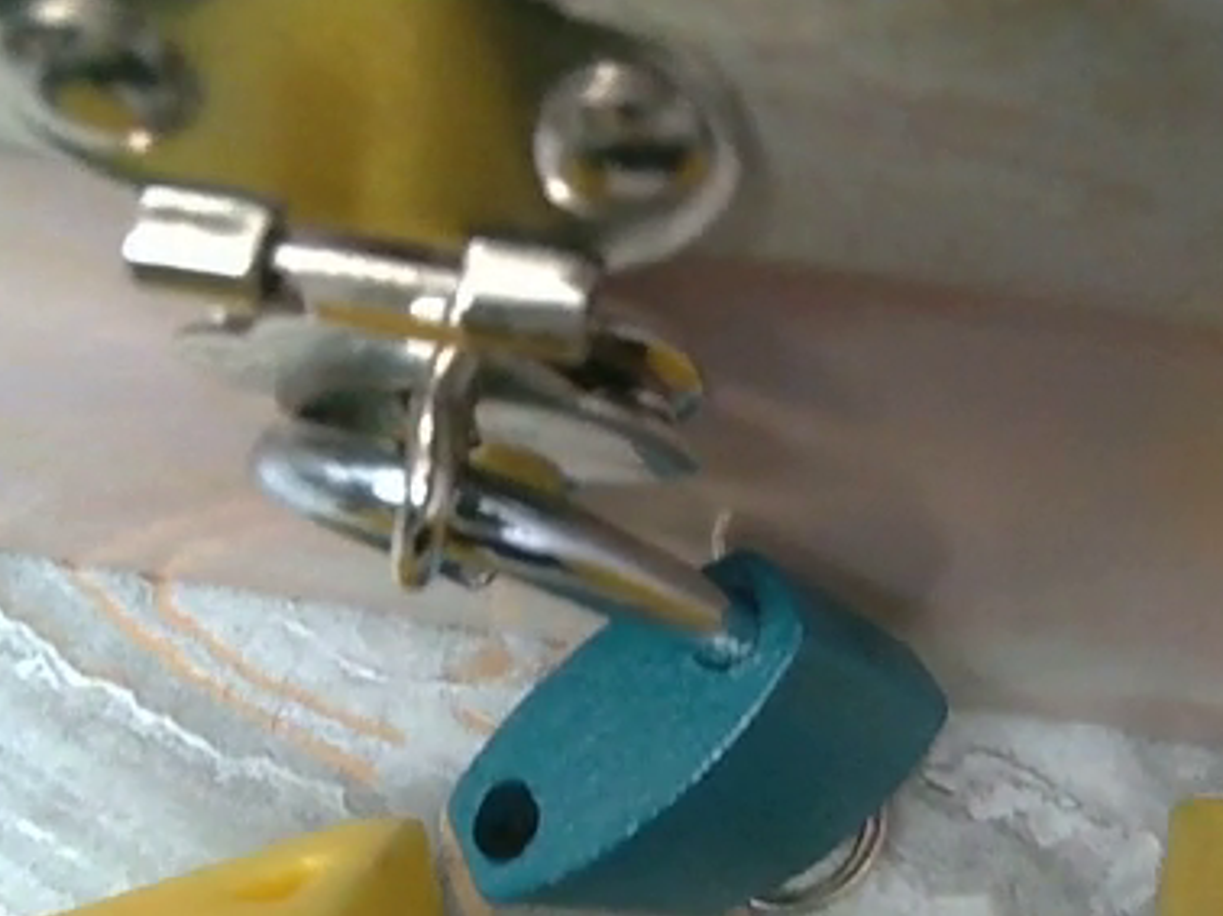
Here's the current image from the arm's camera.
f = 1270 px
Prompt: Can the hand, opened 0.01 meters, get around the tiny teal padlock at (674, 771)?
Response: No

